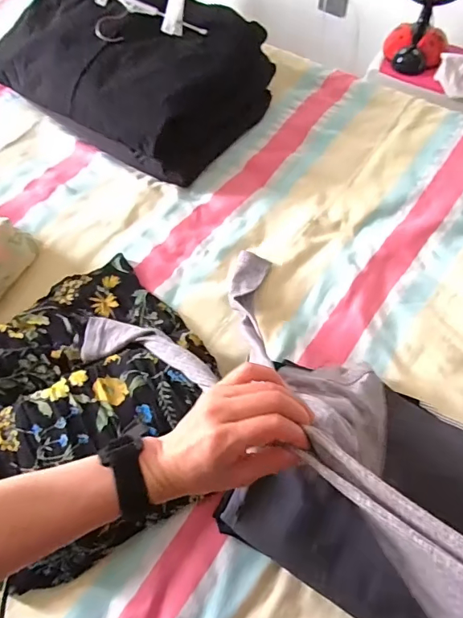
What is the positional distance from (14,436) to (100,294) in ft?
0.722

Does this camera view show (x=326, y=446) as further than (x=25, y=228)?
No

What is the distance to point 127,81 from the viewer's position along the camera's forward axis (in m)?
0.781

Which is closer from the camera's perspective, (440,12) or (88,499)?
(88,499)

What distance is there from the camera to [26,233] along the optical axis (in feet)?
2.425

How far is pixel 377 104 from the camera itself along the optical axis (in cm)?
84.8

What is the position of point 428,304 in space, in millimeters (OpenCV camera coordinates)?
(281, -6, 646)

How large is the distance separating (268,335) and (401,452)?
224 millimetres

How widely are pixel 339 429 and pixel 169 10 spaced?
0.752m

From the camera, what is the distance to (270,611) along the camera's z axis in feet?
1.549

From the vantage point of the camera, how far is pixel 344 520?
475mm

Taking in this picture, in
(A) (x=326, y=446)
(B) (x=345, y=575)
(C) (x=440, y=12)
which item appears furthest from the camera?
(C) (x=440, y=12)

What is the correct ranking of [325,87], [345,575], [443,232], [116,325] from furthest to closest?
[325,87] → [443,232] → [116,325] → [345,575]

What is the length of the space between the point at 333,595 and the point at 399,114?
0.766 m

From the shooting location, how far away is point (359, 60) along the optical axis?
1.560 metres

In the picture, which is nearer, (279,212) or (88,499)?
(88,499)

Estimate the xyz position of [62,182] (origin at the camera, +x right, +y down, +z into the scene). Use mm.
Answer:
(-301, -225, 831)

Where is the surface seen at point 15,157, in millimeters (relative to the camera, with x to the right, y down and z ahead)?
(-407, -286, 884)

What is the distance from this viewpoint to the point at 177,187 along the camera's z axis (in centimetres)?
79.8

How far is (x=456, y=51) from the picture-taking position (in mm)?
1140

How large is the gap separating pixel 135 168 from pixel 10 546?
26.02 inches

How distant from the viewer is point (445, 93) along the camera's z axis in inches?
44.42

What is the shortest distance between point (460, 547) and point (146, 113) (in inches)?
29.23
